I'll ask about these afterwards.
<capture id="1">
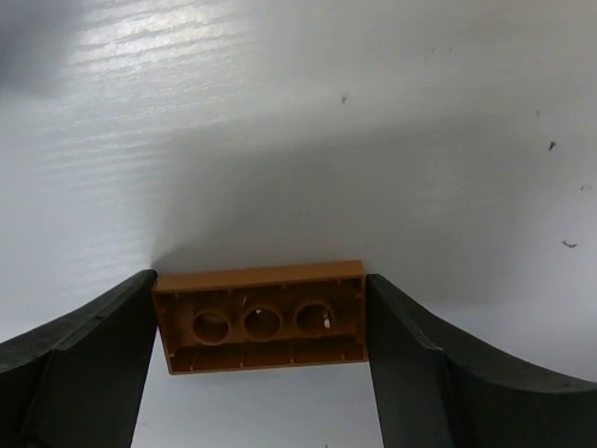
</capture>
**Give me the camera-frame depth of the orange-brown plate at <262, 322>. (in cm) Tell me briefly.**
About 14.4 centimeters.

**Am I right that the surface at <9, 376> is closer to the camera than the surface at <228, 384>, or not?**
Yes

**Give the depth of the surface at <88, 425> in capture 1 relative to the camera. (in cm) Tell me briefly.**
9.3 centimeters.

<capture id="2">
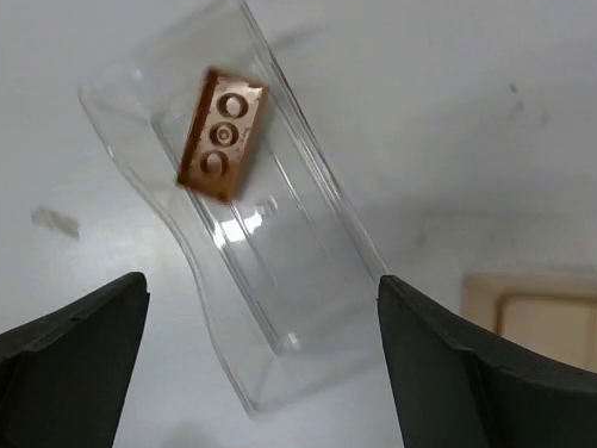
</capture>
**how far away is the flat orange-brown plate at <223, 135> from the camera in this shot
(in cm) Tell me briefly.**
Approximately 23.7 centimeters.

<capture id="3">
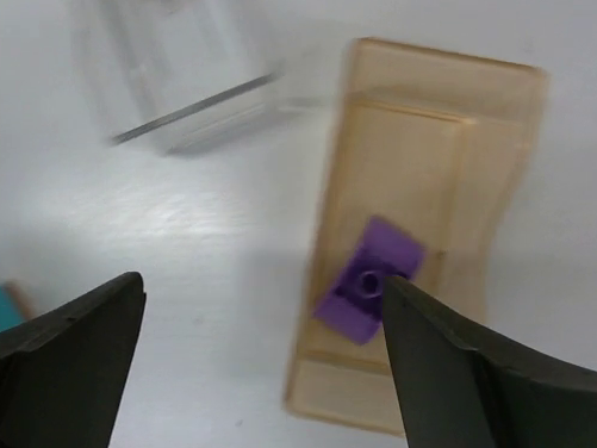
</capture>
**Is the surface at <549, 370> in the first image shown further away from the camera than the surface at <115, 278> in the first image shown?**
No

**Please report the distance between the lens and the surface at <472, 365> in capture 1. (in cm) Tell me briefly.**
About 7.9 centimeters from the camera.

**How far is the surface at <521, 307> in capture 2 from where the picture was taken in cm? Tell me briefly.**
Close to 24.5 centimeters.

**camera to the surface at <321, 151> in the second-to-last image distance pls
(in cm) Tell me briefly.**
Close to 24.8 centimeters.

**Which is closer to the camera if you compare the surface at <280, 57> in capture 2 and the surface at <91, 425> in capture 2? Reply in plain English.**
The surface at <91, 425> in capture 2, by the look of it.

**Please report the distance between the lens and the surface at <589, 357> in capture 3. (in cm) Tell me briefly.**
25.7 centimeters, roughly.

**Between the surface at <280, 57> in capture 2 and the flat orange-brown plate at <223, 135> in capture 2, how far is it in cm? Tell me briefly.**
Somewhere around 5.2 centimeters.

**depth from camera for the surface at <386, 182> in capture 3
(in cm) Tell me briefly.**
Looks like 25.7 centimeters.

